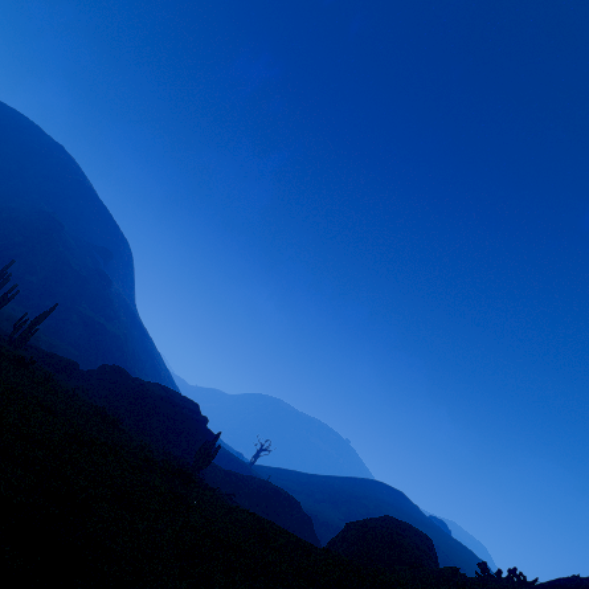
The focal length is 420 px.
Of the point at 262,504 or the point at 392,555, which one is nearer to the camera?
the point at 392,555

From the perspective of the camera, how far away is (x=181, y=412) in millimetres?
40514

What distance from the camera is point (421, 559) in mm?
20663

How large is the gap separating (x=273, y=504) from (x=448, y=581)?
3521 centimetres

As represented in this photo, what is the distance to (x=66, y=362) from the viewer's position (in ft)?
123

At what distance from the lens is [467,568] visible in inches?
2978

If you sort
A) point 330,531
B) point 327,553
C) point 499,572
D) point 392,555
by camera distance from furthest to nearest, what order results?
point 330,531
point 392,555
point 499,572
point 327,553

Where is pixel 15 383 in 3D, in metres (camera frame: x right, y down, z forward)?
(-7.07, 2.21, 10.98)

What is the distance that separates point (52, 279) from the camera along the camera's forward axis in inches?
2893

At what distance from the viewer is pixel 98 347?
7074 centimetres

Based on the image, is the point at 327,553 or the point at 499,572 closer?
the point at 327,553

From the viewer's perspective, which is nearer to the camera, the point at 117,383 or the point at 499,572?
the point at 499,572

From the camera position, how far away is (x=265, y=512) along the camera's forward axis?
1720 inches

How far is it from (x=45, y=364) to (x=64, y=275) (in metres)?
46.2

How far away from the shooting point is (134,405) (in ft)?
124

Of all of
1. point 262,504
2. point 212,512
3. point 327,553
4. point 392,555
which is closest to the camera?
point 212,512

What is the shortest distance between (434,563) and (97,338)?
208 feet

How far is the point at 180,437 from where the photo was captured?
131 feet

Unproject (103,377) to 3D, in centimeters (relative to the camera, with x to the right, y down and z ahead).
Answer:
(-1791, 770, 4075)

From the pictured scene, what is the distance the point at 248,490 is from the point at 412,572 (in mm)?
35274

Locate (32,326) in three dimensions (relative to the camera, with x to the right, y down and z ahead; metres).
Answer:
(-17.78, 2.06, 29.10)

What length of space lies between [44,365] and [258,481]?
26.5m

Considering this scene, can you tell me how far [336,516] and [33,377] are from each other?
70.1 meters
